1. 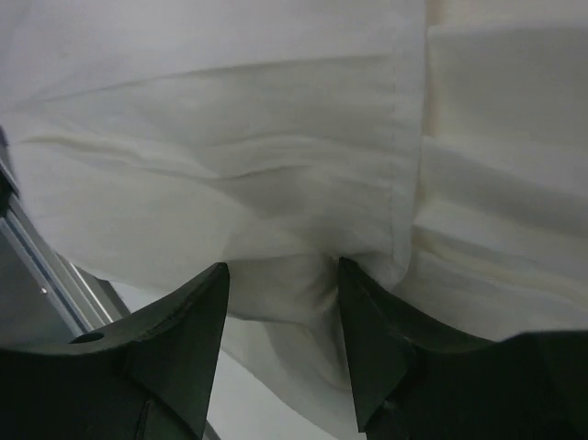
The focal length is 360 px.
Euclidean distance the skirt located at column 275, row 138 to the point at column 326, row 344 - 0.094 metres.
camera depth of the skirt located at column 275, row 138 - 0.151 metres.
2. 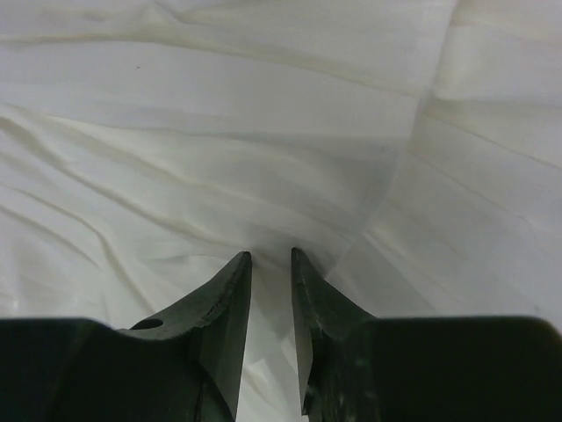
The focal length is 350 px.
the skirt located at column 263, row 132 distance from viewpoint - 0.126 metres.
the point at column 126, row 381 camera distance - 0.044 metres.
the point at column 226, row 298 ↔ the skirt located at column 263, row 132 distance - 0.062 metres.
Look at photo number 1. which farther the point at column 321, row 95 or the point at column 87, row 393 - The point at column 321, row 95.
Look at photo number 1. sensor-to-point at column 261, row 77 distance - 0.145 metres.
